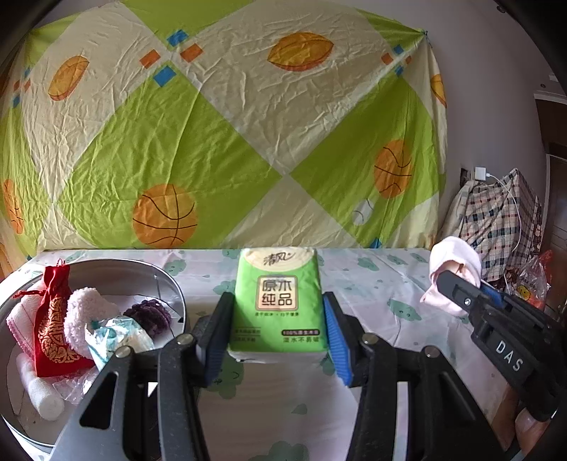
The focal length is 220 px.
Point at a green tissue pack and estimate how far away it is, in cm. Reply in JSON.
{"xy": [278, 316], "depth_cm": 10.4}
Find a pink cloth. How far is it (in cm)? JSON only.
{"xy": [453, 255], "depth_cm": 11.7}
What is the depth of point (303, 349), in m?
0.093
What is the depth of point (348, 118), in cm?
39.9
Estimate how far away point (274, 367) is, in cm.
19.1
